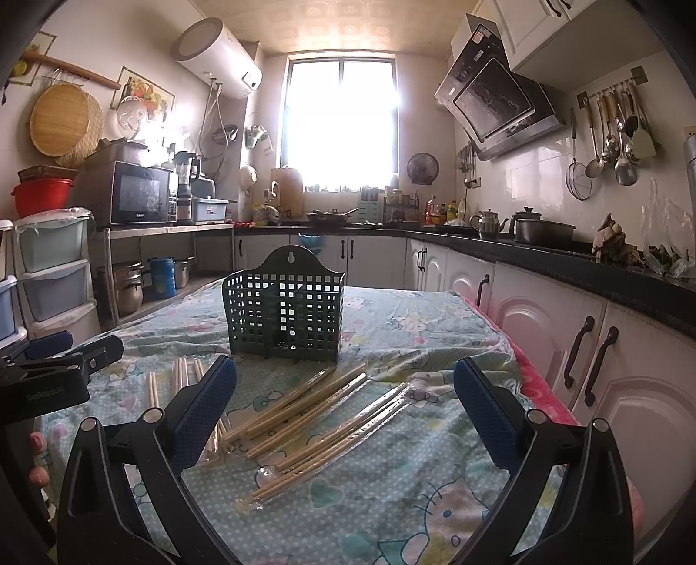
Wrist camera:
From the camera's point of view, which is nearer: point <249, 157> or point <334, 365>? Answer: point <334, 365>
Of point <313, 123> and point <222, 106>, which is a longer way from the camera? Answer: point <313, 123>
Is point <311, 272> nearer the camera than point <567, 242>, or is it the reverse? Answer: point <311, 272>
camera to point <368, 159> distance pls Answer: ~7.7 feet
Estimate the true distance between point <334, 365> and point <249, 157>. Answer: ~7.8 feet
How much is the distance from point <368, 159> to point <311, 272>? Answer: ~7.5 feet
